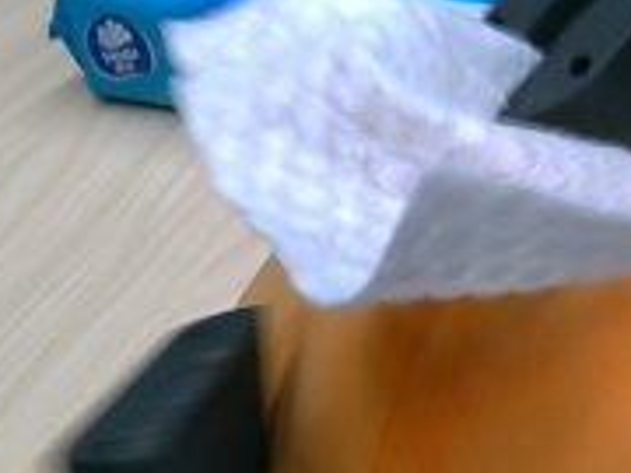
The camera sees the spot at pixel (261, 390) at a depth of 8.9 centimetres.
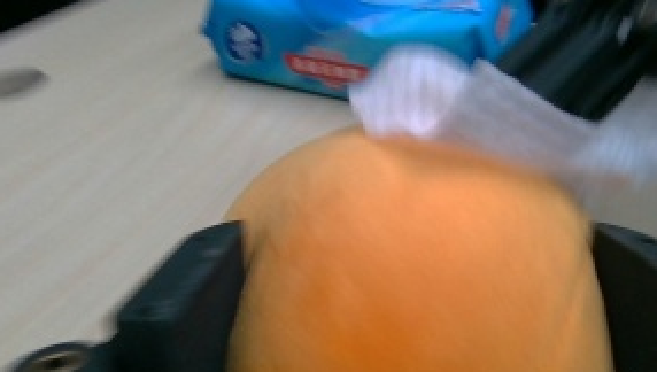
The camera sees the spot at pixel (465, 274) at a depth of 7.4 centimetres.
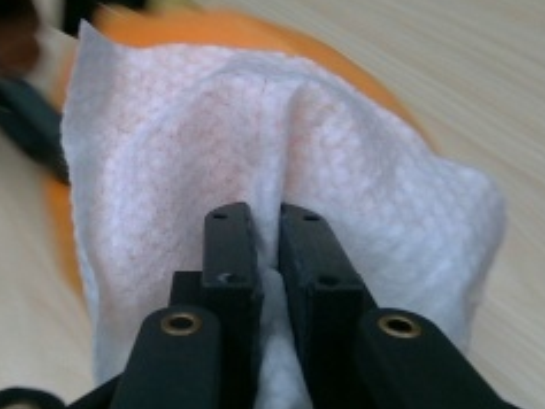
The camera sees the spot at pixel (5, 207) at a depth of 24.4 centimetres.
